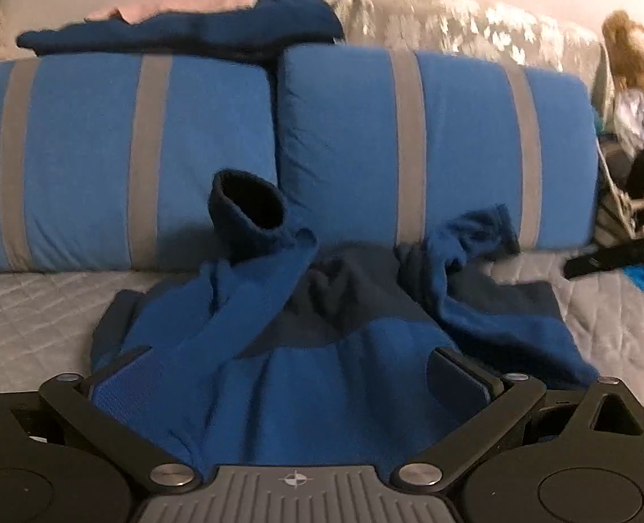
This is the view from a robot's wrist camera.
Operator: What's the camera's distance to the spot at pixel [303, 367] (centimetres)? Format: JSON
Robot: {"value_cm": 35.6}
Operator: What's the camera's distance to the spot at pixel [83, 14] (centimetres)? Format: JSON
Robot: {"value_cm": 68.9}
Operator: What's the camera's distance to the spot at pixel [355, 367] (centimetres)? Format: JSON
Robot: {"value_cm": 35.7}
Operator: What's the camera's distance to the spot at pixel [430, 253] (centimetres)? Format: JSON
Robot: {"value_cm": 47.1}
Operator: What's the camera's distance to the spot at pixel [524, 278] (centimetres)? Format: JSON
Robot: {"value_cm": 54.0}
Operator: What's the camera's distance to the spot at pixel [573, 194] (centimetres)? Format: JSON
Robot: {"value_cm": 60.9}
